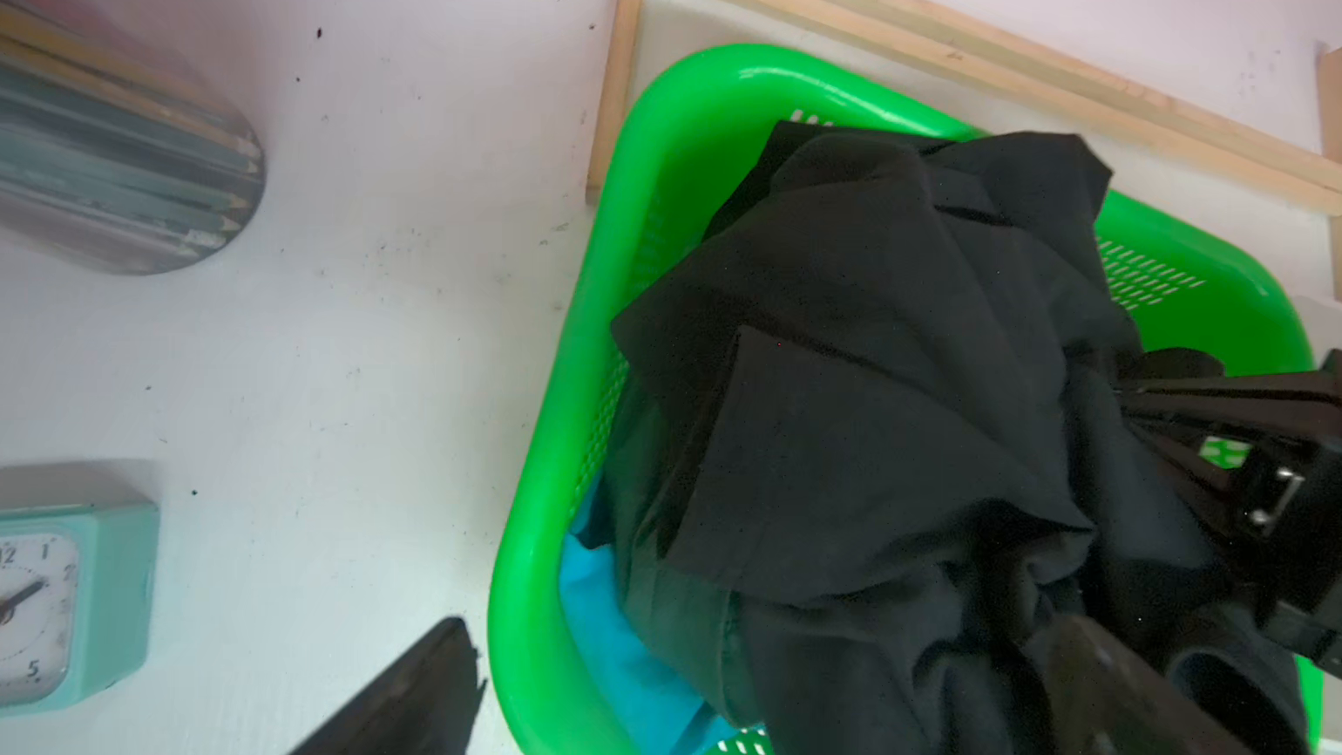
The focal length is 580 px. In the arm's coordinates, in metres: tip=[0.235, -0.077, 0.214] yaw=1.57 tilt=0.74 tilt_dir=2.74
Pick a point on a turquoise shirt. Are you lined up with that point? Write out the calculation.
Turquoise shirt: at (631, 647)
Spot straight below the gripper: (662, 561)
Offset right in the image ≈ -0.004 m
Offset up in the image ≈ -0.029 m
Image right, in the arm's axes = (cos(yaw), sin(yaw)) = (cos(1.57), sin(1.57)) = (0.001, 1.000)
Image up, in the arm's axes = (-sin(yaw), cos(yaw)) = (-1.000, 0.001)
Move = offset right × image right + offset up × image up = -0.004 × (0.001, 1.000) + (-0.029) × (-1.000, 0.001) = (0.029, -0.004) m
Goal = tip + move = (0.235, -0.077) + (0.029, -0.004) = (0.264, -0.081) m
Distance to move = √(0.029² + (-0.004)²) = 0.029 m
Lined up (within 0.02 m)? 0.029 ≥ 0.02, so no
